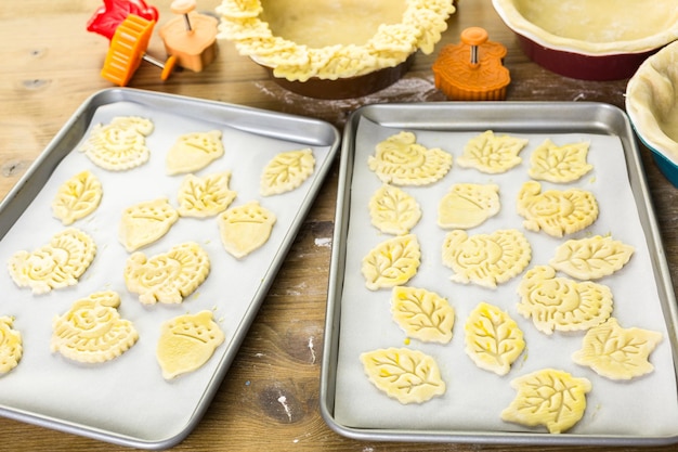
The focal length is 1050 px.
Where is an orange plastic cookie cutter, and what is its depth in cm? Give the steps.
Position in the image: (131, 51)
Edges: (116, 84), (147, 20)
Size in pixels = sqrt((147 - 116)^2 + (84 - 20)^2) = 71 px
True size ≈ 8.0 cm
Depth = focal length * true size / size in pixels = 1050 * 8.0 / 71 = 118.3 cm
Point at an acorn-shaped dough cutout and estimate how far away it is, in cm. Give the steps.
Position in the image: (187, 343)
Edges: (160, 367), (212, 320)
Size in pixels = sqrt((212 - 160)^2 + (367 - 320)^2) = 70 px
True size ≈ 6.2 cm
Depth = focal length * true size / size in pixels = 1050 * 6.2 / 70 = 93.0 cm
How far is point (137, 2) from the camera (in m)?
1.222
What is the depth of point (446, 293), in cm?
95.2
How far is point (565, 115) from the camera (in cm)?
108.7
